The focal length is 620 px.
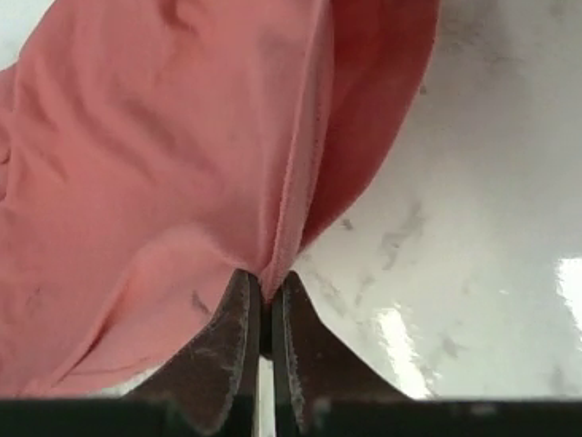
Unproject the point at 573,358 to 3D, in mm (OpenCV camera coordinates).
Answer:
(109, 54, 243)

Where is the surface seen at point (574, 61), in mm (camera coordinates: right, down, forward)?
(105, -58, 229)

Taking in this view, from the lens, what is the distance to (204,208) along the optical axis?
1.099 ft

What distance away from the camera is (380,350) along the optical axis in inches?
12.24

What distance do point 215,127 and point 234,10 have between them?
0.198 feet

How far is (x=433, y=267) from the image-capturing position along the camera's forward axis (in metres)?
0.284

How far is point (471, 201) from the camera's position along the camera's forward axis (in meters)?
0.266

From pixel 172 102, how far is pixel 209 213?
0.222 feet

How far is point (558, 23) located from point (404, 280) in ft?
0.425

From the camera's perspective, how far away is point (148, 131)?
0.364 metres

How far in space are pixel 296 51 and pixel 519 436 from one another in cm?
25.3

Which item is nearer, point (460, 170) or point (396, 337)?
point (460, 170)

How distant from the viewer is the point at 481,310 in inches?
10.59

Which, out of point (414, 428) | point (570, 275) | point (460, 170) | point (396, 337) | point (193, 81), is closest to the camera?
point (414, 428)

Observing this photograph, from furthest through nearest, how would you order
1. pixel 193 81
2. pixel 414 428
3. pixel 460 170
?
pixel 193 81 → pixel 460 170 → pixel 414 428

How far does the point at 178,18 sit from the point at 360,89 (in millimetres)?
122

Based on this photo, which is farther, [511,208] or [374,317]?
[374,317]

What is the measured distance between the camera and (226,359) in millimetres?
92

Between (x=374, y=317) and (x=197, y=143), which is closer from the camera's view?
(x=374, y=317)

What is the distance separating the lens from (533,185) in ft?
0.807

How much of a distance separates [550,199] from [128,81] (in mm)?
248

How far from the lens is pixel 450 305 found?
27.9cm

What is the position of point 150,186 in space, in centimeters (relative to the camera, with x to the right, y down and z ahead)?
(-8.4, -1.9, 36.9)
